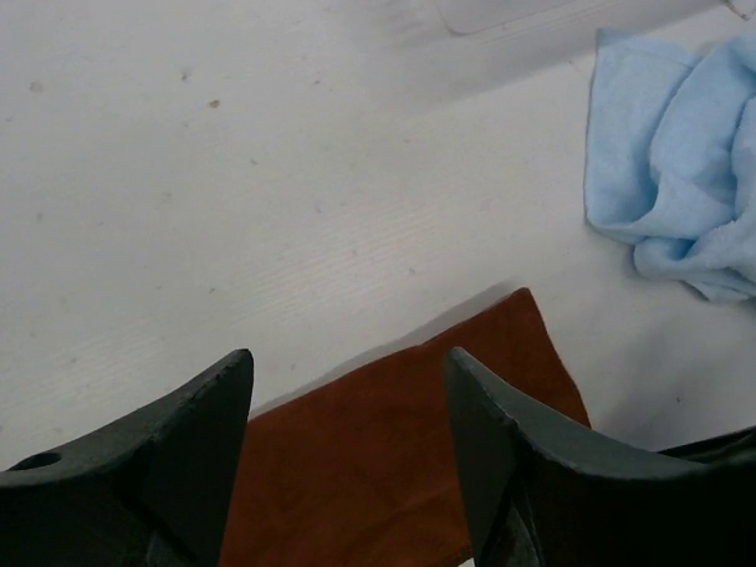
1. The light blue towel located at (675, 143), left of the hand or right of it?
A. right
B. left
A.
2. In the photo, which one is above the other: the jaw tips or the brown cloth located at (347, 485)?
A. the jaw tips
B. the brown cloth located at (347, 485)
A.
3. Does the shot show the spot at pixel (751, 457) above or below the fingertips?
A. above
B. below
B.
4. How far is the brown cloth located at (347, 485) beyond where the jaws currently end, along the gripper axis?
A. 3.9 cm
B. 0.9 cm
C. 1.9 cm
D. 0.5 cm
C.
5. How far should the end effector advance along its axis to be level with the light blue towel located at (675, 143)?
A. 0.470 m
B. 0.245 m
B.
